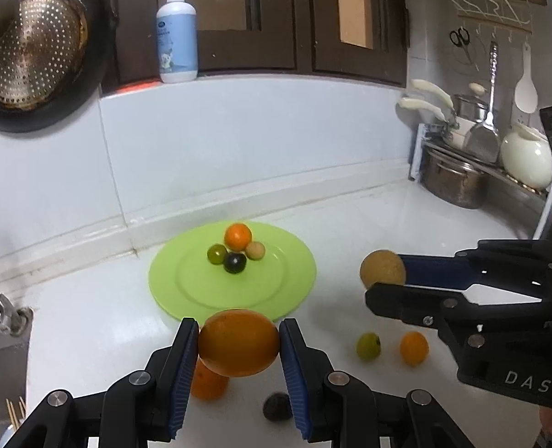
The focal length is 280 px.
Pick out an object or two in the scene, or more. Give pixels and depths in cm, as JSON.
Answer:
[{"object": "green fruit", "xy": [368, 345], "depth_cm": 24.8}, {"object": "white tabletop", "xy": [95, 310], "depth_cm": 29.2}, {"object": "green plate", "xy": [196, 296], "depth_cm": 31.9}, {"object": "brown fruit", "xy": [381, 267], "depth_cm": 14.4}, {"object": "orange", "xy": [240, 341], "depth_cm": 10.2}, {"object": "dark fruit", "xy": [276, 406], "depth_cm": 19.3}]

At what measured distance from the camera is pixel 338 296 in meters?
0.337

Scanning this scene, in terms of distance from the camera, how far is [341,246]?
0.435 meters

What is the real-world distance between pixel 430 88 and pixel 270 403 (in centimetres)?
67.9

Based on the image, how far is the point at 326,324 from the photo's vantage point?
0.982 ft

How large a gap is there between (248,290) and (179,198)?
0.635 feet

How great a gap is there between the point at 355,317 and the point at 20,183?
48.3 cm

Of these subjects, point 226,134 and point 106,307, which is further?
point 226,134

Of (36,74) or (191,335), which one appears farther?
(36,74)

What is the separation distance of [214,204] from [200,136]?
11.5cm

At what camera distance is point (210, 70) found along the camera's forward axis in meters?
0.422

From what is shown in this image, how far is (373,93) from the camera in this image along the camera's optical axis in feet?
1.786

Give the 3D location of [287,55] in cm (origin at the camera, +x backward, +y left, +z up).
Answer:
(-47.9, -3.3, 33.1)

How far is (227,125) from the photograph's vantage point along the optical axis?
41.7 cm

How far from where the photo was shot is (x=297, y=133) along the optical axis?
1.619ft

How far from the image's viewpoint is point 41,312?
0.898 feet

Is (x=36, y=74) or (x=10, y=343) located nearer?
(x=36, y=74)

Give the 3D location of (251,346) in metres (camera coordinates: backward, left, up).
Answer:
(-0.103, 0.009, -0.048)
